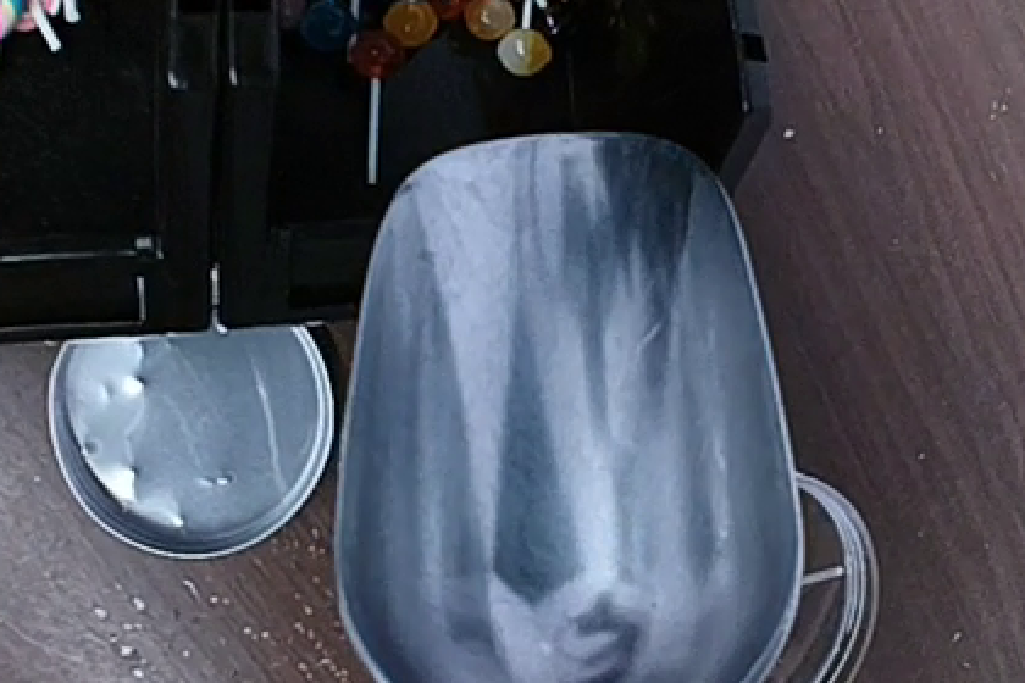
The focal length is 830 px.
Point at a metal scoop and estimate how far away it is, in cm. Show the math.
Location: (574, 545)
Endpoints: (338, 545), (801, 545)
Apparent size = 801 - 338 = 463 px
Actual size: about 6.0 cm
Distance = focal length * actual size / apparent size = 830 * 6.0 / 463 = 10.8 cm
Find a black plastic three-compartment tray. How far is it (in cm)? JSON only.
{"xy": [37, 240], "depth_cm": 14.7}
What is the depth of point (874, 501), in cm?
34.8
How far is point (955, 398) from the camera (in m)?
0.366
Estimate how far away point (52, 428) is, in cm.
21.7
